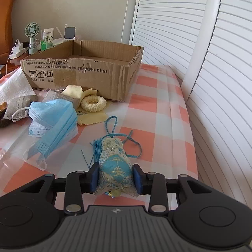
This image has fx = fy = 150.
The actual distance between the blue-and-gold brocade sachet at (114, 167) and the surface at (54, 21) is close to 108.2 cm.
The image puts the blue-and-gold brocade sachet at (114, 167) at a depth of 12.8 cm.
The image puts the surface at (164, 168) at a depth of 18.5 cm.
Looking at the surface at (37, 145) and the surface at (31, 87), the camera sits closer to the surface at (37, 145).
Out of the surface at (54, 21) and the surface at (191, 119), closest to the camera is the surface at (191, 119).
